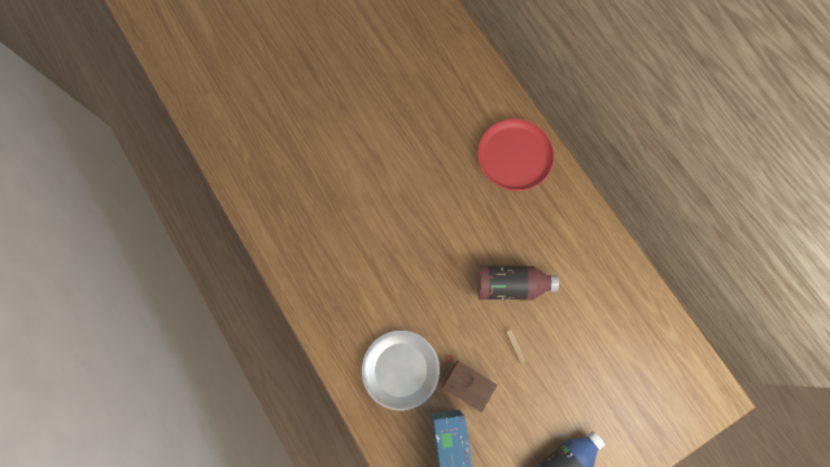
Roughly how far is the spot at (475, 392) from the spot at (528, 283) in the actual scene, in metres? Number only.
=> 0.214
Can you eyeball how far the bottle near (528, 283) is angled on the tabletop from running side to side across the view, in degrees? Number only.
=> 1
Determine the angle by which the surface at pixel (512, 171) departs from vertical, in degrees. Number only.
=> 90
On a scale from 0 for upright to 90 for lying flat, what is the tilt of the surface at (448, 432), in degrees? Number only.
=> 90
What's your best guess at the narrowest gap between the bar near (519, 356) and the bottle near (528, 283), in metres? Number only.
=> 0.055
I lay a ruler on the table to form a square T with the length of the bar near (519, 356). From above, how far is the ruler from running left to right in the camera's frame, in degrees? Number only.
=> 24
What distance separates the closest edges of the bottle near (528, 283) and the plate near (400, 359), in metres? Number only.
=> 0.122
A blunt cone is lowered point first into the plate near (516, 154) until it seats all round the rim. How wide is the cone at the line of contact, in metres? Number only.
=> 0.146
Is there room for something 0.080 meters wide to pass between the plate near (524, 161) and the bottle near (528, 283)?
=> Yep.
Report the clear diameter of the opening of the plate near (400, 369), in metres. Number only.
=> 0.135
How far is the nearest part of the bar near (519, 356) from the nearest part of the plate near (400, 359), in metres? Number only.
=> 0.137
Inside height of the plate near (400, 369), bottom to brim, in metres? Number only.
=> 0.011
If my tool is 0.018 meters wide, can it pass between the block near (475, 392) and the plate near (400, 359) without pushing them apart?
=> Nope.
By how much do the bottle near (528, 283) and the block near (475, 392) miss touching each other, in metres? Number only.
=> 0.117
